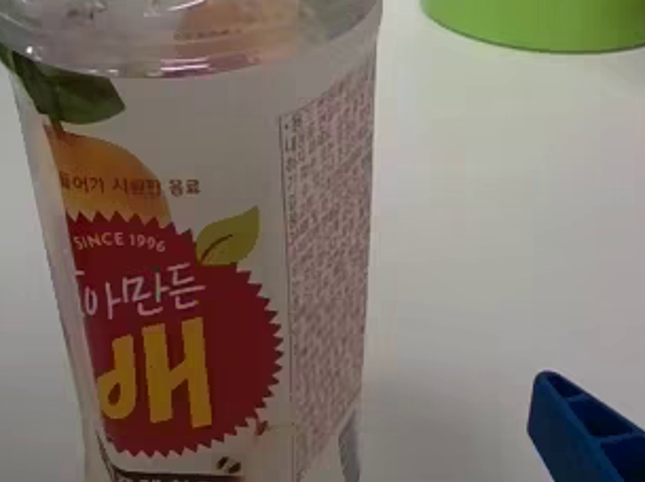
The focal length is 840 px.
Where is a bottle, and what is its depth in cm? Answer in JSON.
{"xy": [185, 3], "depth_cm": 11.5}
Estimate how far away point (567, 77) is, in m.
0.422
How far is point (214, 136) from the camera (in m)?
0.124
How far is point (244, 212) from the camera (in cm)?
13.2
